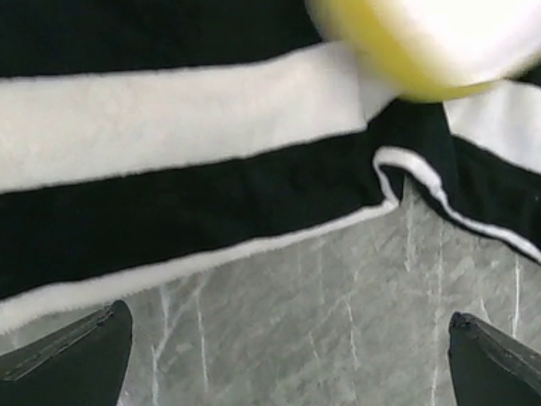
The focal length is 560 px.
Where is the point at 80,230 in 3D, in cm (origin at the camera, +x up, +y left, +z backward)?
(-1.5, 10.2, -30.5)

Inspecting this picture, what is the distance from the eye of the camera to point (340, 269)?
37.1 centimetres

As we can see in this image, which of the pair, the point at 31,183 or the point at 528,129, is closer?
the point at 31,183

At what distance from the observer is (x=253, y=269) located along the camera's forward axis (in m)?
0.348

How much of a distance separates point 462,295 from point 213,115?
22.7 centimetres

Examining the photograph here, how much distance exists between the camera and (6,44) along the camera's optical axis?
0.990 ft

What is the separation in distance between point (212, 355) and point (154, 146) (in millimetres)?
128

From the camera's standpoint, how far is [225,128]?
34.0 centimetres

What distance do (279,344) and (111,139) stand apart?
6.26 inches

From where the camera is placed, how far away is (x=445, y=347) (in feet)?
1.310

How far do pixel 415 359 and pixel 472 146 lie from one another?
161mm

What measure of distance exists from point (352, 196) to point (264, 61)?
0.331 ft

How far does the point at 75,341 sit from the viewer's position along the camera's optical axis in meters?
0.117

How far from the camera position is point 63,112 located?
0.309m

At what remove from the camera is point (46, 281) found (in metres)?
0.296

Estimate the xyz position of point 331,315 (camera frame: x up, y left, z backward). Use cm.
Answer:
(-7.6, -4.1, -36.6)

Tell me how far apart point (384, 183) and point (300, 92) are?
0.262 feet

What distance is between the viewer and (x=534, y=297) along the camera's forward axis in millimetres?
437

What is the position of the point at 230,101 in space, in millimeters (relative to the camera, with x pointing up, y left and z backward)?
(60, 23, -342)

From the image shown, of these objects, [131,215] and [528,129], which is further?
[528,129]

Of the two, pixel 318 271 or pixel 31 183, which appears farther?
pixel 318 271
